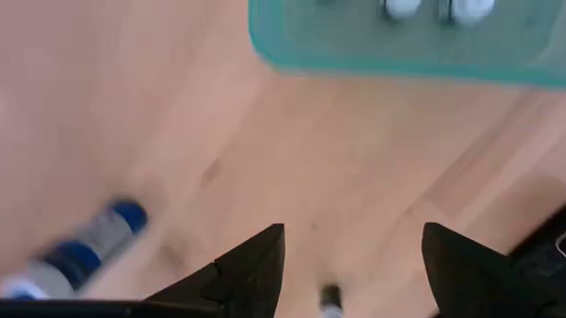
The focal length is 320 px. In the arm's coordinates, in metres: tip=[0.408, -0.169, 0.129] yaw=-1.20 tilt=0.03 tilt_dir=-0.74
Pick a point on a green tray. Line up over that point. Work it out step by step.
Green tray: at (545, 43)
Spot straight below the gripper: (323, 149)
Offset right in the image ≈ 0.142 m
Offset up in the image ≈ 0.070 m
Image right, in the arm's axes = (cos(yaw), sin(yaw)) = (cos(-1.20), sin(-1.20)) = (0.362, -0.932)
Image up, in the arm's axes = (-sin(yaw), cos(yaw)) = (0.932, 0.362)
Move = offset right * image right + offset up * image up = 0.142 * (0.362, -0.932) + 0.070 * (0.932, 0.362) = (0.117, -0.107) m
Goal = tip + move = (0.408, -0.169) + (0.117, -0.107) = (0.525, -0.276) m
Length of the move = sqrt(0.117^2 + (-0.107)^2) = 0.159 m
Lined up before the move (within 0.02 m)? 0.159 >= 0.02, so no
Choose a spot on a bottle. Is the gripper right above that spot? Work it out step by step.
Bottle: at (57, 272)
Spot straight below the gripper: (323, 149)
Offset right in the image ≈ -0.151 m
Offset up in the image ≈ -0.051 m
Image right, in the arm's axes = (cos(yaw), sin(yaw)) = (cos(-1.20), sin(-1.20)) = (0.362, -0.932)
Image up, in the arm's axes = (-sin(yaw), cos(yaw)) = (0.932, 0.362)
Move = offset right * image right + offset up * image up = -0.151 * (0.362, -0.932) + (-0.051) * (0.932, 0.362) = (-0.102, 0.122) m
Goal = tip + move = (0.408, -0.169) + (-0.102, 0.122) = (0.306, -0.047) m
Length of the move = sqrt((-0.102)^2 + 0.122^2) = 0.159 m
Lined up (within 0.02 m)? 0.159 >= 0.02, so no
